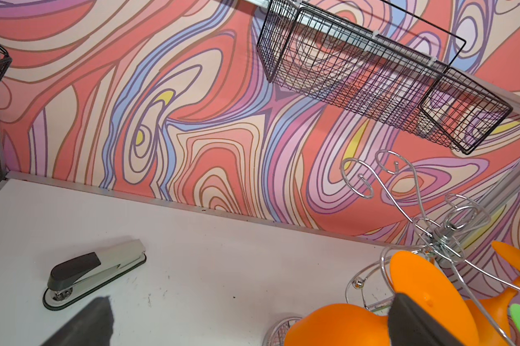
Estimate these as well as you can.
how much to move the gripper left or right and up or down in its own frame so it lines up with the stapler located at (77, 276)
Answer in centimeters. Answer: left: 24.4 centimeters, down: 24.5 centimeters
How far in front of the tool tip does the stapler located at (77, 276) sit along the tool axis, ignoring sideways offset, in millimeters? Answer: 233 millimeters
